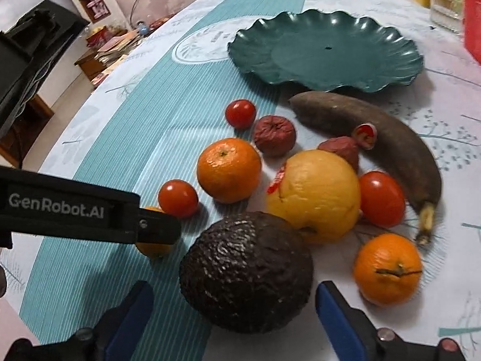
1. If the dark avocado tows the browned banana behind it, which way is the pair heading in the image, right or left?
left
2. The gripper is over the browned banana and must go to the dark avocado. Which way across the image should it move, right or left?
left
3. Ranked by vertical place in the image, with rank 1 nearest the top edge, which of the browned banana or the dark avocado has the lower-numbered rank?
the browned banana
